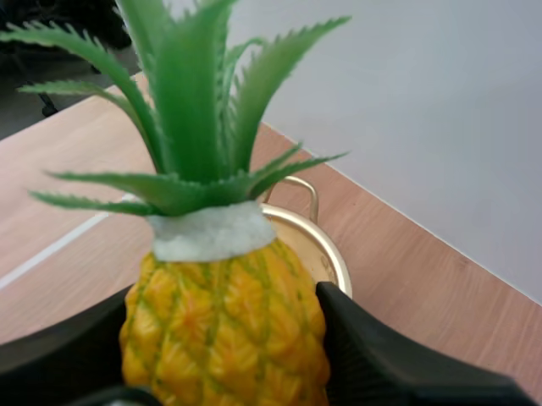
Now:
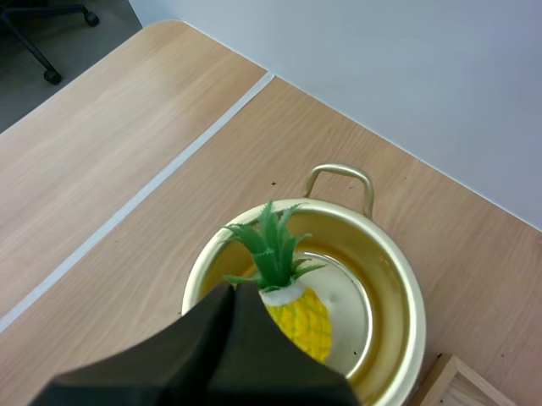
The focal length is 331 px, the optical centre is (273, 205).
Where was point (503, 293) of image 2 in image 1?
[429, 302]
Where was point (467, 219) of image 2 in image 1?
[402, 240]
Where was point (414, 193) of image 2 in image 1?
[360, 216]
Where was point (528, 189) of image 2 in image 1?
[447, 213]
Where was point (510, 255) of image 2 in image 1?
[436, 270]
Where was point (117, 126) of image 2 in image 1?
[108, 144]
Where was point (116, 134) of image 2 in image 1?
[106, 150]
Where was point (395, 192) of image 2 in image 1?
[344, 214]
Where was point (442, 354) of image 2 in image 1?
hidden
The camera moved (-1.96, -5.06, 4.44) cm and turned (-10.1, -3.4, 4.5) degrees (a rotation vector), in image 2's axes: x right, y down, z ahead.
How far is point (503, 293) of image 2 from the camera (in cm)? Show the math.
Match in image 1: (429, 302)
Lens distortion: small
Corrected for the turn = (429, 302) rotated by (10.1, 3.4, -4.5) degrees = (453, 230)
Shift in y = 230 - 293 = -63 px
Pixels from centre = 230 - 205 = 25 px
Depth = (focal length · move down - pixels from centre · move ahead) / shift = (331 · (-5.06) - 25 · 4.44) / (-63) = (-1674.86 - 111) / (-63) = -1785.86 / (-63) = 28.3 cm
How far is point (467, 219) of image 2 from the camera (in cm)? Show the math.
Match in image 1: (402, 240)
Lens distortion: small
Corrected for the turn = (402, 240) rotated by (10.1, 3.4, -4.5) degrees = (425, 170)
Shift in y = 170 - 219 = -49 px
Pixels from centre = 170 - 205 = -35 px
Depth = (focal length · move down - pixels from centre · move ahead) / shift = (331 · (-5.06) - (-35) · 4.44) / (-49) = (-1674.86 - (-155.4)) / (-49) = -1519.46 / (-49) = 31.0 cm
